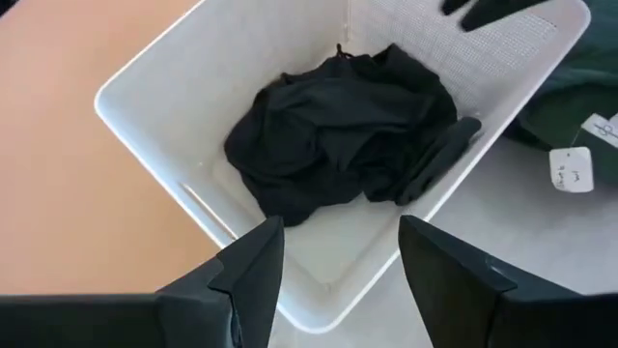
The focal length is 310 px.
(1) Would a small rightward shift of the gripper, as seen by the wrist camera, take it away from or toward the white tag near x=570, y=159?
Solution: Toward.
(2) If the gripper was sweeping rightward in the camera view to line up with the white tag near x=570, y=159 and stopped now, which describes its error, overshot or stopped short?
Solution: Stopped short.
